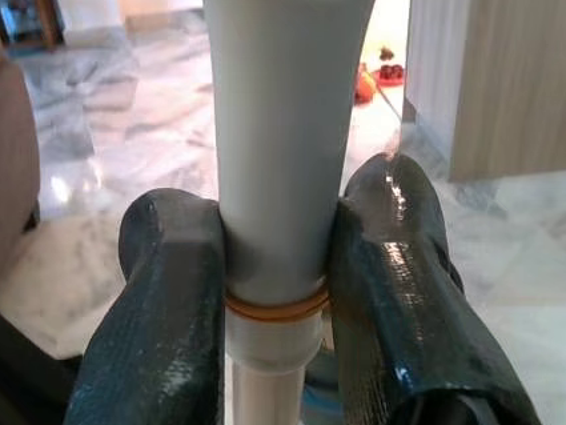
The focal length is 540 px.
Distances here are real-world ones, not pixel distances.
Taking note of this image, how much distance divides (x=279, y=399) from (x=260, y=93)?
0.079 meters

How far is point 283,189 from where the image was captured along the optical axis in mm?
82

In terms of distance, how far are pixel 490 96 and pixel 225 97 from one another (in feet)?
4.618

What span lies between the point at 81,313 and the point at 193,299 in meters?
1.194

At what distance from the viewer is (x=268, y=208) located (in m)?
0.084

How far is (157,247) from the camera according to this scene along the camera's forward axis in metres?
0.079

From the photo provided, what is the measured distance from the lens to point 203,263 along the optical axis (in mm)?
76

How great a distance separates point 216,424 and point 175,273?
19 millimetres

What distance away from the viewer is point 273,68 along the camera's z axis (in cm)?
6.8

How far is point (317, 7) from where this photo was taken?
64 millimetres

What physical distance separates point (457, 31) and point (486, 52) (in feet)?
0.302

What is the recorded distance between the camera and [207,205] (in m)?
0.094

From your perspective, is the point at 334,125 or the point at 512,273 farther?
the point at 512,273

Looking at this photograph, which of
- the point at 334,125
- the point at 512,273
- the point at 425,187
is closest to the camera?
the point at 334,125

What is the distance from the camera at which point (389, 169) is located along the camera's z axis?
0.097 metres

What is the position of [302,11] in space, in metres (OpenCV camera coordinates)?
(0.002, -0.024, 0.064)

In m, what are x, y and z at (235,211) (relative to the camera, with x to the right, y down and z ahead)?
(-0.008, 0.000, 0.087)

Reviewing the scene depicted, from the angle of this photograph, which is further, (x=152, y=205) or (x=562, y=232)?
(x=562, y=232)

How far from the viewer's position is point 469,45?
1281mm

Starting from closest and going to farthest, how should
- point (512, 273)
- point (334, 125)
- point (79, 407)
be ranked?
point (79, 407), point (334, 125), point (512, 273)

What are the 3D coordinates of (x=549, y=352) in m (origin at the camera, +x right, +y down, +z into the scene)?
(0.477, 0.251, 1.037)

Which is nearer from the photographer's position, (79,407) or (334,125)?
(79,407)

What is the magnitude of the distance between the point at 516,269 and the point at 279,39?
1.254 meters
